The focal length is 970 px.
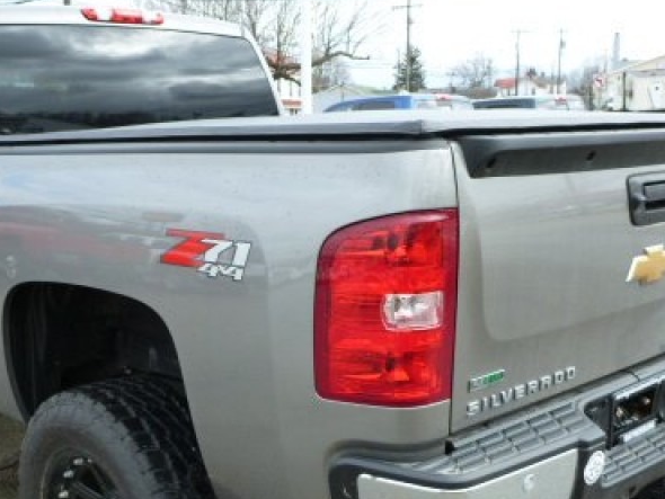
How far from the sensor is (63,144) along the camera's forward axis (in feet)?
9.42

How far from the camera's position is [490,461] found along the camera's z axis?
2157mm

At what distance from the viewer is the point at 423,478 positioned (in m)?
2.07

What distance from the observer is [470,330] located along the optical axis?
85.7 inches

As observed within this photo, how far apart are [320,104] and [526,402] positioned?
51.2m

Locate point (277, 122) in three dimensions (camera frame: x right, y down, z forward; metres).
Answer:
(-0.15, -0.34, 2.58)

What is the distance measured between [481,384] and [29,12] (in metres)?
2.57

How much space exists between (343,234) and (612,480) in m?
0.97

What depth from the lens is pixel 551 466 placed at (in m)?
2.22

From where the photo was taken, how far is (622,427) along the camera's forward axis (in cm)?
267

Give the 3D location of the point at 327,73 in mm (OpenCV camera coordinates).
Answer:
(-359, -10801, 60311)

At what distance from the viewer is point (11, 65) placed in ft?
12.1

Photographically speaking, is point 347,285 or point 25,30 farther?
point 25,30

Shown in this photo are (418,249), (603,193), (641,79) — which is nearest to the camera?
(418,249)

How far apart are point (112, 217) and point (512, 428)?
1159mm

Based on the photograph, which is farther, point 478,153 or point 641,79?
point 641,79

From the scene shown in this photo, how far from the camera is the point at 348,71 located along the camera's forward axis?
67532 millimetres

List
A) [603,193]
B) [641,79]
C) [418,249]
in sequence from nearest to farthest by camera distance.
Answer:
1. [418,249]
2. [603,193]
3. [641,79]

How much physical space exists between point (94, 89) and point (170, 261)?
1.82 m

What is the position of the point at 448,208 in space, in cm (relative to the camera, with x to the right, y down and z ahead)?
(24, -9, 210)

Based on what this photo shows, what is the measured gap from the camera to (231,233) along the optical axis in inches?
88.9

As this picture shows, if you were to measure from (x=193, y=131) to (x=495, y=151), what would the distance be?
2.62ft

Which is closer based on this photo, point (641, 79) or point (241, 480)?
point (241, 480)
